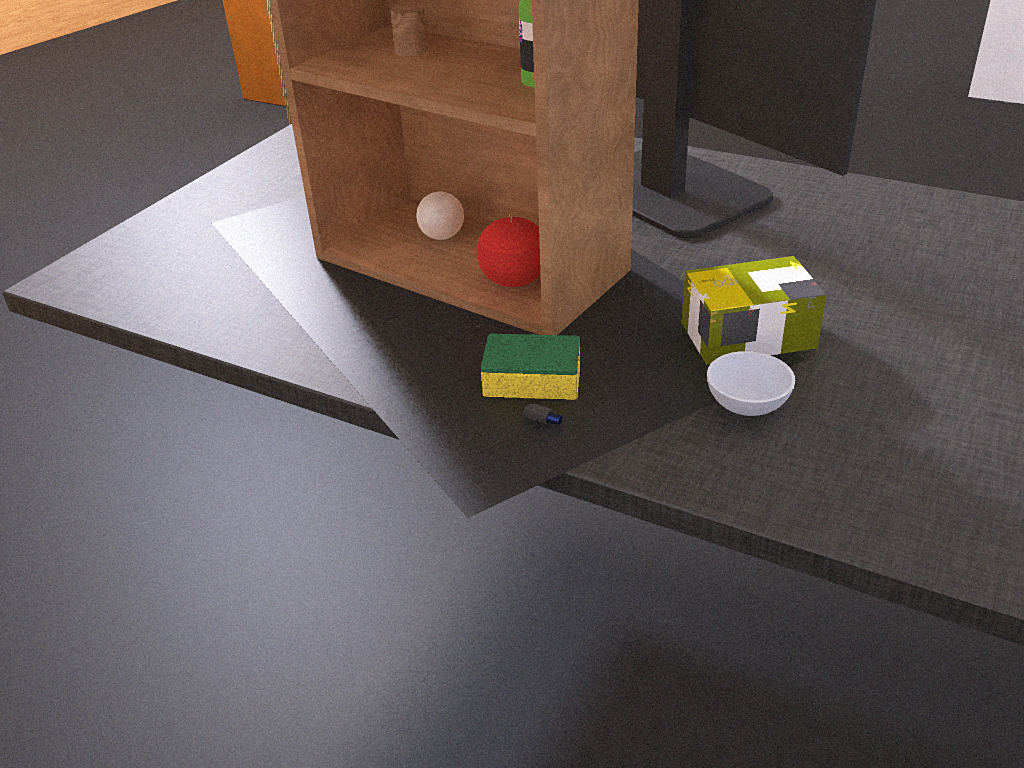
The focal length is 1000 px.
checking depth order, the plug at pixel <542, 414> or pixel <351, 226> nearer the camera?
plug at pixel <542, 414>

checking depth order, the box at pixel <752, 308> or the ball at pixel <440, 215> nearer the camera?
box

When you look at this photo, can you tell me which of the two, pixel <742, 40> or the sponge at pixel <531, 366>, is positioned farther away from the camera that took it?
pixel <742, 40>

